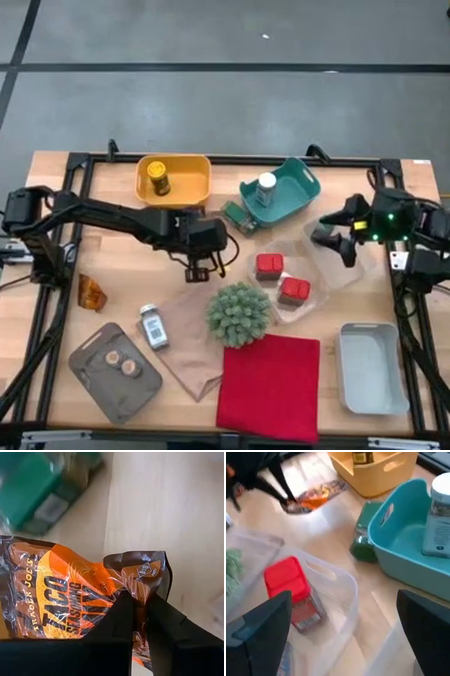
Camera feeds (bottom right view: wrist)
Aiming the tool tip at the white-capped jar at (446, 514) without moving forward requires 5.3 inches to the right and 1.0 inches up.
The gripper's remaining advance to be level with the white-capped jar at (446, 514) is 5.9 inches.
